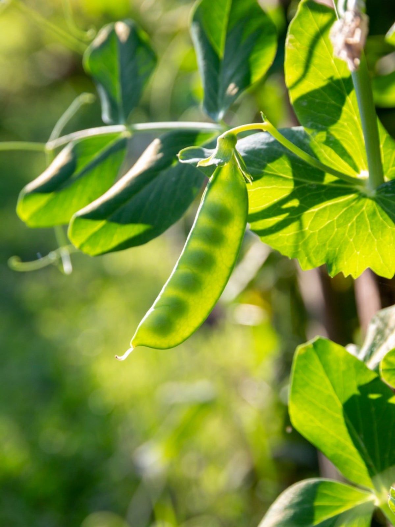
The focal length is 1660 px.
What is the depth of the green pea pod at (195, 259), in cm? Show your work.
Edges: (227, 161), (122, 360)
True span ≈ 7.6 cm
Apparent span = √((227 − 122)² + (360 − 161)²) = 225 px
Depth = focal length × true span / apparent span = 1660 × 7.6 / 225 = 56.1 cm
